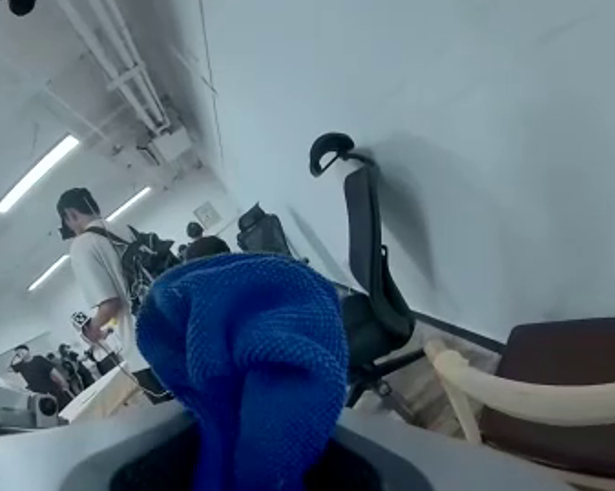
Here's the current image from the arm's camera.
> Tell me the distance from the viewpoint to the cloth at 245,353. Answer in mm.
69 millimeters
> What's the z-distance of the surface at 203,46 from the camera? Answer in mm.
1581 millimeters
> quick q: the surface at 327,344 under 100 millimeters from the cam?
yes
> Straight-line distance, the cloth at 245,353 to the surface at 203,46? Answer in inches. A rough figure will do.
85 inches
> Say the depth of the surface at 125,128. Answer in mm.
3346 millimeters
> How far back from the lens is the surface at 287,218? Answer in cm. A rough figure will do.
273 centimeters
